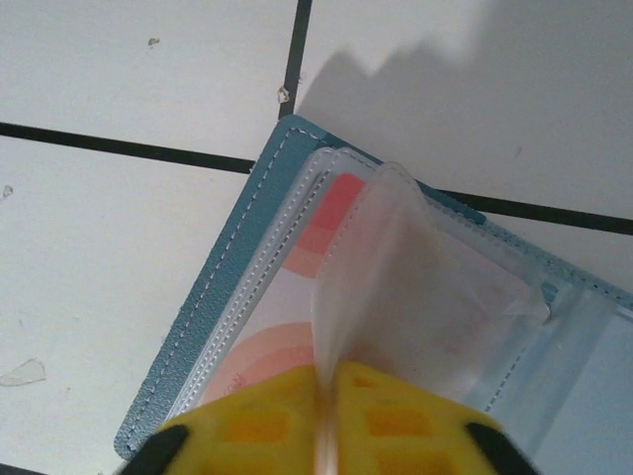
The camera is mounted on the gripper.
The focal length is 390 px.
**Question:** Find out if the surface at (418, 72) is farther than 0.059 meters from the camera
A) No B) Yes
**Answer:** B)

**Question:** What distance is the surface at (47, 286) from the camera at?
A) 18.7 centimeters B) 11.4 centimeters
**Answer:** B)

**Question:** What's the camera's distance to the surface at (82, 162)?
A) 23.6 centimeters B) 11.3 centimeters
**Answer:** B)

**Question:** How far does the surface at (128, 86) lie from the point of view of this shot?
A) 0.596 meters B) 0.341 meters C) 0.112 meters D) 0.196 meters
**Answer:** C)

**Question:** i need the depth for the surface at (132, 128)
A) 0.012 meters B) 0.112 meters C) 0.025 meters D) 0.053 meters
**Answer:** B)

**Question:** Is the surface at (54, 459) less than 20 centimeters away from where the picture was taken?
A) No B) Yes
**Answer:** B)

